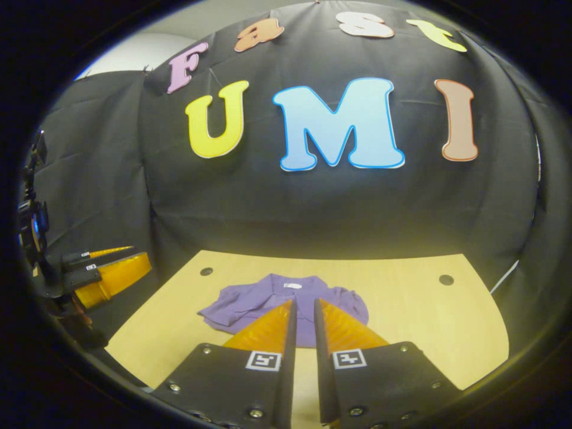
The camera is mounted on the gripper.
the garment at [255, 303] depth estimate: 50.9 centimetres
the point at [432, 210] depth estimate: 48.6 centimetres
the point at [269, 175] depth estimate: 62.3 centimetres
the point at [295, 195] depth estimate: 61.7 centimetres
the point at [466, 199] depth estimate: 42.2 centimetres
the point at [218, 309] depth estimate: 49.1 centimetres
